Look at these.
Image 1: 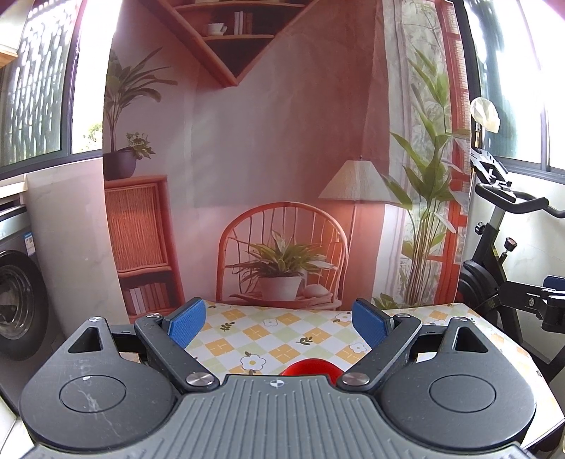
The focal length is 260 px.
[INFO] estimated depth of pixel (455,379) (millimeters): 50
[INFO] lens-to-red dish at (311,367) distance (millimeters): 459
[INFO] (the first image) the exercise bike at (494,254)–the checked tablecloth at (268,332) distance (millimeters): 898
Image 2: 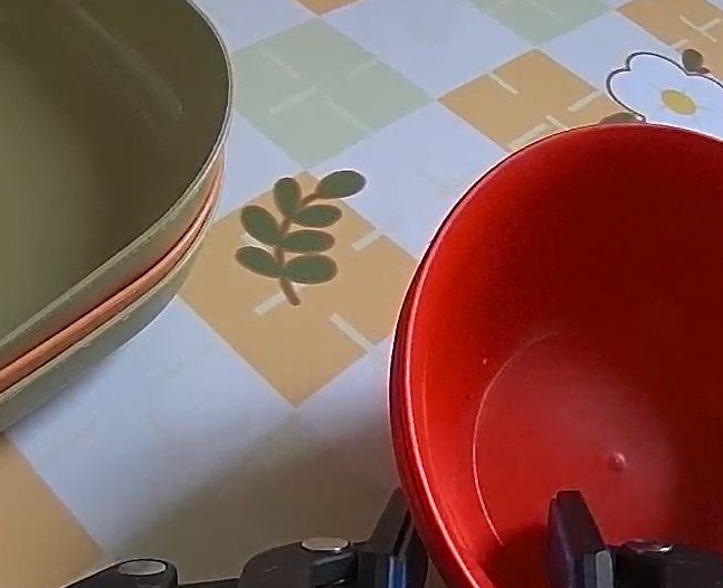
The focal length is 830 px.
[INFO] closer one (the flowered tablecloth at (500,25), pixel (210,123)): pixel (210,123)
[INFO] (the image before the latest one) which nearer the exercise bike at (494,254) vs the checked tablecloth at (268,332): checked tablecloth
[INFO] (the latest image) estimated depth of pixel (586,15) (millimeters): 312
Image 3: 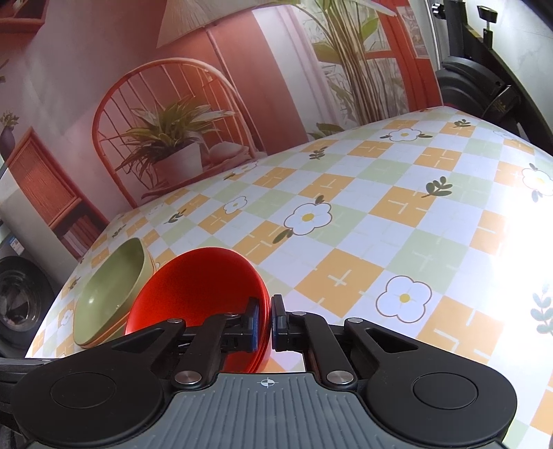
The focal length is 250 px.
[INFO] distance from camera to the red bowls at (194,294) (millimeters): 178
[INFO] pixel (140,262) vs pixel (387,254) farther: pixel (140,262)
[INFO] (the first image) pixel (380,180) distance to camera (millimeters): 752
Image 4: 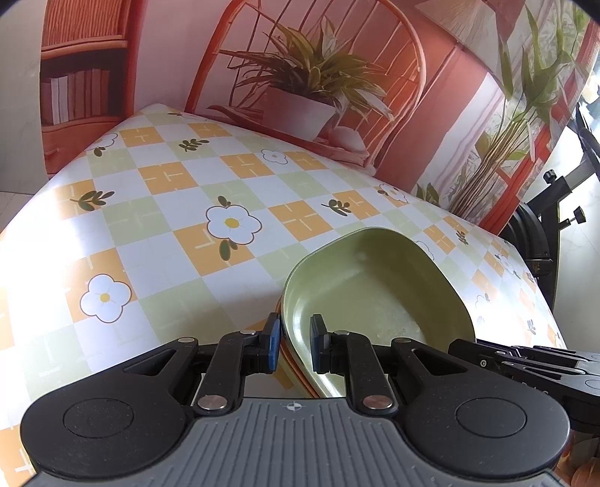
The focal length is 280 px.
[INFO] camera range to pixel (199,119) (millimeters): 412
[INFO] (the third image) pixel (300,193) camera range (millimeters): 333
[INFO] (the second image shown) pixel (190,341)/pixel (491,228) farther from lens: pixel (190,341)
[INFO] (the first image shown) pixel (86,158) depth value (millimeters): 925
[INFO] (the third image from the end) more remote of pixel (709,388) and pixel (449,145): pixel (449,145)
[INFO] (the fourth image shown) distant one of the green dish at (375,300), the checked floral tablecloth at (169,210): checked floral tablecloth
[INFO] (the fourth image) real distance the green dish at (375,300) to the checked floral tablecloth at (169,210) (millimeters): 204
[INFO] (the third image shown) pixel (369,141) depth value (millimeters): 369
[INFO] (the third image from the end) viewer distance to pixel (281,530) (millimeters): 175
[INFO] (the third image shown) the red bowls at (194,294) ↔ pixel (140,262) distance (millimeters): 198
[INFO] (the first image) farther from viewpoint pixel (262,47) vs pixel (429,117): pixel (429,117)
